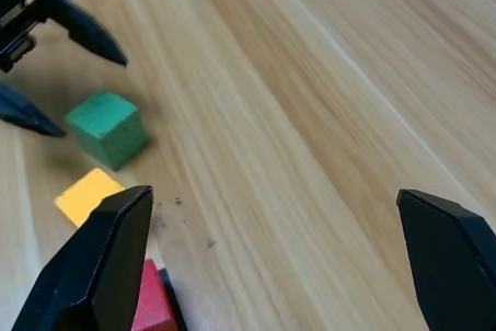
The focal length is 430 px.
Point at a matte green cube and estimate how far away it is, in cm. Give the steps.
Position in the image: (105, 122)
Opposite edges: (86, 100), (132, 156)
Apparent size = sqrt((132 - 86)^2 + (156 - 100)^2) = 72 px
Real size ≈ 5.7 cm
Distance from the camera = focal length * real size / apparent size = 430 * 5.7 / 72 = 34.0 cm
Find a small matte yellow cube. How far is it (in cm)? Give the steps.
Position in the image: (81, 198)
Opposite edges: (65, 214), (109, 177)
Apparent size = sqrt((109 - 65)^2 + (214 - 177)^2) = 57 px
Real size ≈ 3.8 cm
Distance from the camera = focal length * real size / apparent size = 430 * 3.8 / 57 = 28.7 cm
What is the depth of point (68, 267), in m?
0.087
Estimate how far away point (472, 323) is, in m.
0.089
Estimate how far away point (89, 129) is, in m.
0.323
